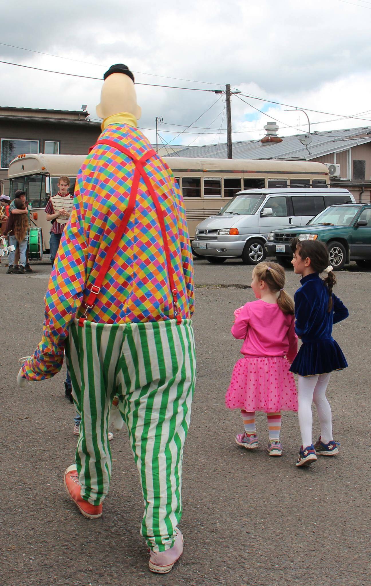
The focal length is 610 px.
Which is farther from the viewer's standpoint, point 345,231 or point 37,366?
point 345,231

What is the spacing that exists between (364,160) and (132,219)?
36.8 m

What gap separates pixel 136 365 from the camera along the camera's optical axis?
2.45m

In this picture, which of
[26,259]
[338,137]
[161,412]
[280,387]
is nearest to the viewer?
[161,412]

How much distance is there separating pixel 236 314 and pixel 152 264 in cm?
158

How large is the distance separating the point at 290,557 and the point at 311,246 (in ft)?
5.94

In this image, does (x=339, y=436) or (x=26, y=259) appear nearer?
(x=339, y=436)

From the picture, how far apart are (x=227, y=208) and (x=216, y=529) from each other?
1517cm

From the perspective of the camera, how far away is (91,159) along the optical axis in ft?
8.37

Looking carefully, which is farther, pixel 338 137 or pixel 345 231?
pixel 338 137

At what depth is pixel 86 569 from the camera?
2.54 metres

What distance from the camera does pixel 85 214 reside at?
246cm

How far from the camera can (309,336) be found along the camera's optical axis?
12.2ft

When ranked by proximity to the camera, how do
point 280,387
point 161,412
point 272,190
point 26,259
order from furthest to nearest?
point 272,190
point 26,259
point 280,387
point 161,412

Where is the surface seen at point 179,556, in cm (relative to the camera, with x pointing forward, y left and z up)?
(258, 2, -112)

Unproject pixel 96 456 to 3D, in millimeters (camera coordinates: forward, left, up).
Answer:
(2758, 404, -743)

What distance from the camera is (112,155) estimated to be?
2.52 meters

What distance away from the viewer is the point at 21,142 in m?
27.5

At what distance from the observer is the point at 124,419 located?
2693mm

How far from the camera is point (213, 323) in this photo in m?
8.23

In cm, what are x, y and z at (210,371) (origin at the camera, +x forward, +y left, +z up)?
(587, -24, -76)

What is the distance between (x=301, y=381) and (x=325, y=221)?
1243 centimetres

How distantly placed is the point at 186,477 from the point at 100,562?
3.26 feet
